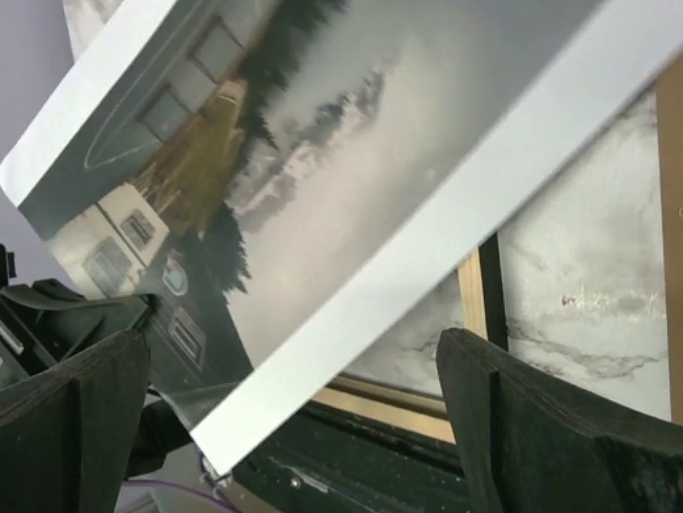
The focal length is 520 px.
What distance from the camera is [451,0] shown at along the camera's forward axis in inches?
10.02

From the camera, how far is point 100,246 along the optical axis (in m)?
0.365

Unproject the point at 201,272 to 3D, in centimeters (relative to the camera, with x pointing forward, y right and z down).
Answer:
(33.8, -9.3, 1.0)

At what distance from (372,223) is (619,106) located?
134 mm

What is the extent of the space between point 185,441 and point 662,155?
0.547m

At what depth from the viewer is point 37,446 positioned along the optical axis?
8.6 cm

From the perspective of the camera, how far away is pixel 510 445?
100mm

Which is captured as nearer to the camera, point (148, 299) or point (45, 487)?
point (45, 487)

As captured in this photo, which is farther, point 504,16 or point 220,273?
point 220,273

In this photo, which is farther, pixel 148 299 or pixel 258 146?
pixel 148 299

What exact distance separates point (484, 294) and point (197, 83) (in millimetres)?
220

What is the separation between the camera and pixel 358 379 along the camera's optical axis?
0.407 m

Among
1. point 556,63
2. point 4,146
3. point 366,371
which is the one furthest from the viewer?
point 4,146

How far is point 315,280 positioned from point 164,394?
5.53 inches

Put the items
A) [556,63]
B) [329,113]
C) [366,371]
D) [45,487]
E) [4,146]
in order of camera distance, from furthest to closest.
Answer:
1. [4,146]
2. [366,371]
3. [329,113]
4. [556,63]
5. [45,487]

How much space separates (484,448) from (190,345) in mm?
264

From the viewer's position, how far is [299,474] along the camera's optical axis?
49.3 cm

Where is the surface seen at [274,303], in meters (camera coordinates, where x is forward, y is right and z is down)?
(0.319, -0.042, 0.029)

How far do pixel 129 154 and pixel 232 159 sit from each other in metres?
0.083

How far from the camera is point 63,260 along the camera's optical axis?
376mm

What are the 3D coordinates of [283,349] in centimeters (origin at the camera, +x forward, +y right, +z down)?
(31.6, -3.6, 5.8)

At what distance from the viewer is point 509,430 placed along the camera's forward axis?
101 mm

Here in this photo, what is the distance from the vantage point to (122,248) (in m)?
0.359
